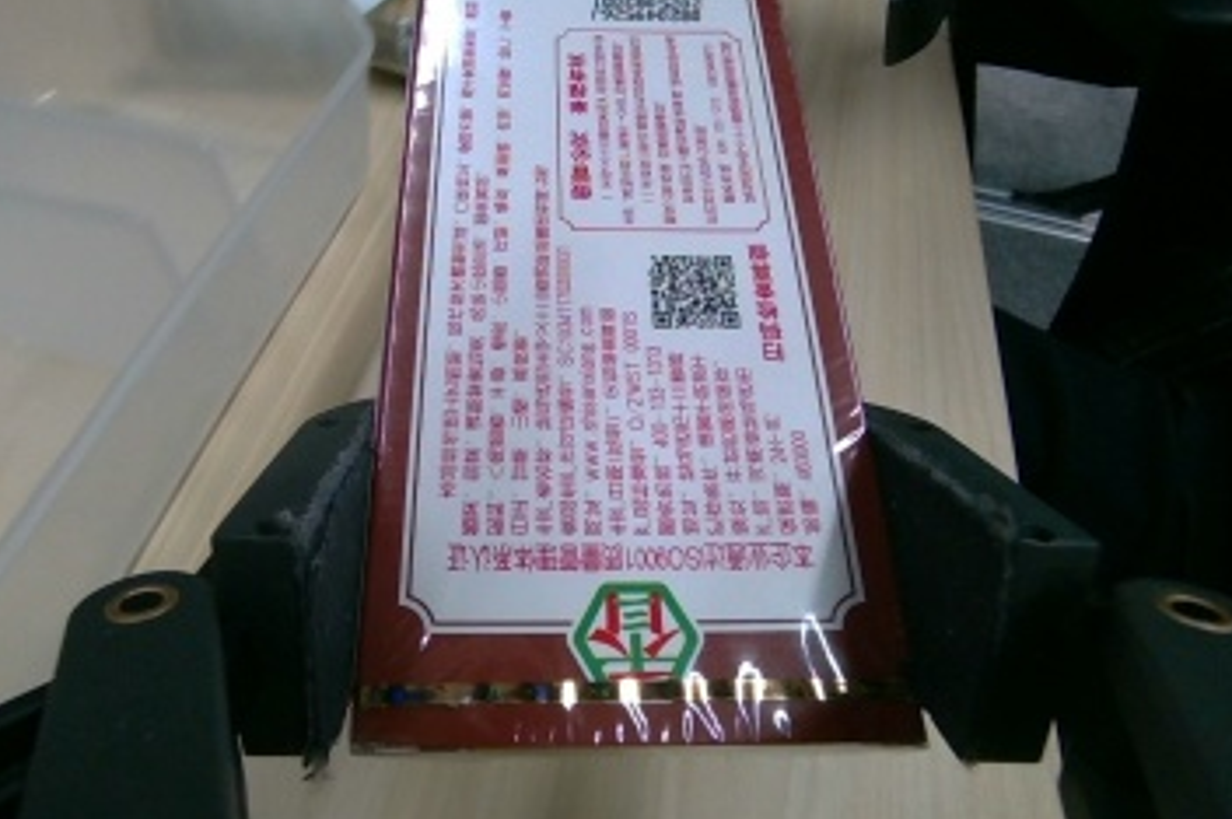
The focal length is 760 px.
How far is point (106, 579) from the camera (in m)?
0.171
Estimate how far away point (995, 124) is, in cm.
132.0
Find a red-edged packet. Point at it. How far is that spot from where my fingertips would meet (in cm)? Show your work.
Where the fingertips would meet: pixel (610, 456), depth ≈ 11.4 cm
Red-edged packet: pixel (631, 593), depth ≈ 8.3 cm
Forward = object depth - fingertip depth = 8.3 - 11.4 = -3.1 cm
Right of the fingertips ≈ 0.0 cm
Down from the fingertips ≈ 1.3 cm
Straight-line distance = √(forward² + right² + down²) = √((-3.1)² + 0.0² + 1.3²) = 3.4 cm
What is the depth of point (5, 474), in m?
0.188
